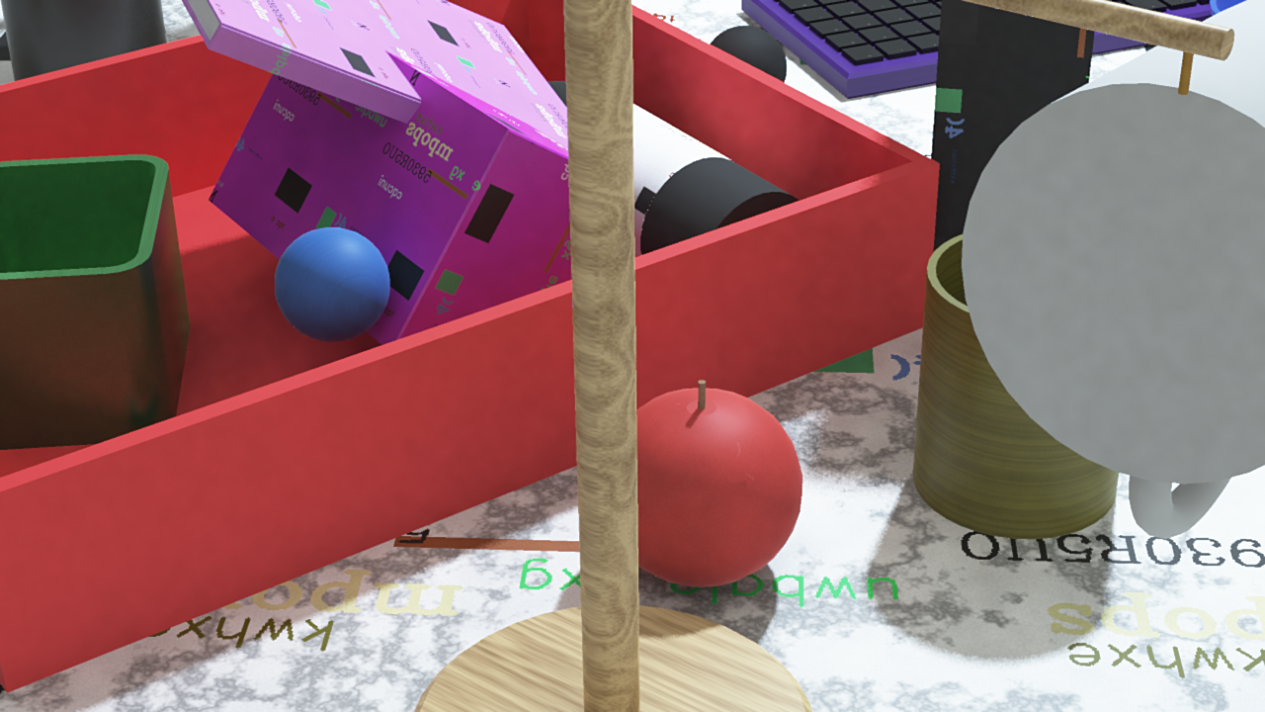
less depth (the mug at column 1136, row 272 vs the surface at column 244, row 297) ... the mug at column 1136, row 272
the ball at column 332, row 284 to the box at column 409, row 194 straight line ... 2 inches
depth at the book at column 362, row 63 ... 32 inches
